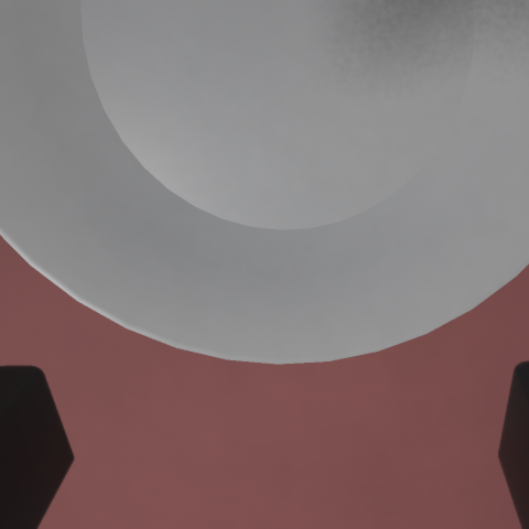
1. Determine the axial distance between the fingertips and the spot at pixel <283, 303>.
115 mm
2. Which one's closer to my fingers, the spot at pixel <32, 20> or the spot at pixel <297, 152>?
the spot at pixel <297, 152>
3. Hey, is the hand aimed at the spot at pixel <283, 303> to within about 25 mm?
no
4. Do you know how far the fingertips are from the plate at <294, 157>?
131 mm
